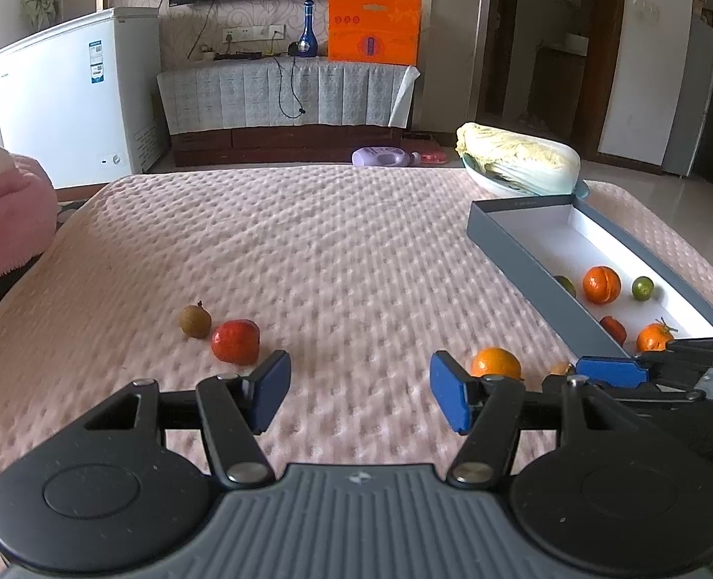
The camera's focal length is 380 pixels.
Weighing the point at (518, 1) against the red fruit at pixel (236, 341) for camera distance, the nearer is the red fruit at pixel (236, 341).
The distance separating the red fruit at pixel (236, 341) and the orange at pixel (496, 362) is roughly 17.6 cm.
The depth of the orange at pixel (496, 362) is 24.2 cm.
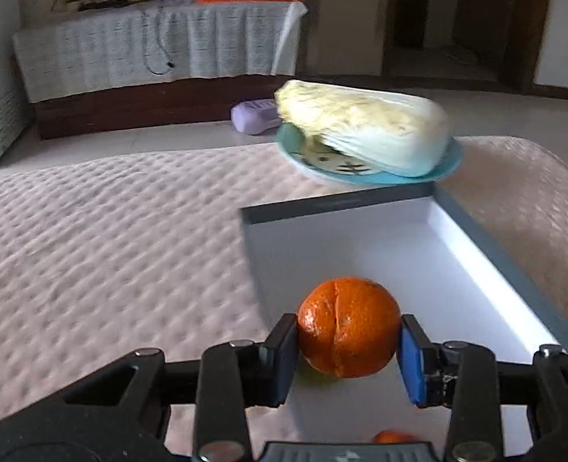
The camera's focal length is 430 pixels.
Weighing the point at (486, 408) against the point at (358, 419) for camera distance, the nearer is the point at (486, 408).
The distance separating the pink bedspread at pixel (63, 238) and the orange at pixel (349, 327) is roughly 33.5 cm.
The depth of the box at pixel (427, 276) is 32.3 cm.
